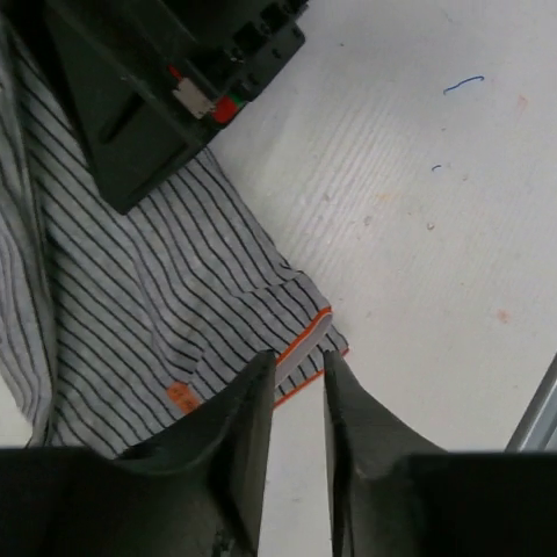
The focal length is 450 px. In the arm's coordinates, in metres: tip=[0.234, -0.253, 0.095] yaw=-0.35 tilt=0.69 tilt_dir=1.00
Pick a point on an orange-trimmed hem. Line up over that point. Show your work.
Orange-trimmed hem: at (316, 331)
Going straight down, the gripper lands at: (279, 307)
Gap right in the picture ≈ 0.019 m
Gap up in the picture ≈ -0.013 m
Picture right, in the arm's axes = (cos(yaw), sin(yaw)) = (cos(-0.35), sin(-0.35)) = (0.939, -0.343)
Picture up, in the arm's axes = (-sin(yaw), cos(yaw)) = (0.343, 0.939)
Move = gap right × picture right + gap up × picture up = 0.019 × (0.939, -0.343) + (-0.013) × (0.343, 0.939) = (0.013, -0.019) m
Goal = tip + move = (0.234, -0.253) + (0.013, -0.019) = (0.247, -0.272) m
Distance to move = √(0.013² + (-0.019)²) = 0.023 m
Already lined up (within 0.02 m)? 0.023 ≥ 0.02, so no
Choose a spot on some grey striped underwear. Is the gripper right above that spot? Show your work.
Grey striped underwear: at (156, 290)
Going straight down, the gripper lands at: (279, 307)
Gap right in the picture ≈ -0.058 m
Gap up in the picture ≈ 0.009 m
Picture right, in the arm's axes = (cos(yaw), sin(yaw)) = (cos(-0.35), sin(-0.35)) = (0.939, -0.343)
Picture up, in the arm's axes = (-sin(yaw), cos(yaw)) = (0.343, 0.939)
Move = gap right × picture right + gap up × picture up = -0.058 × (0.939, -0.343) + 0.009 × (0.343, 0.939) = (-0.051, 0.028) m
Goal = tip + move = (0.234, -0.253) + (-0.051, 0.028) = (0.183, -0.225) m
Distance to move = √((-0.051)² + 0.028²) = 0.058 m
Lined up (within 0.02 m)? 0.058 ≥ 0.02, so no
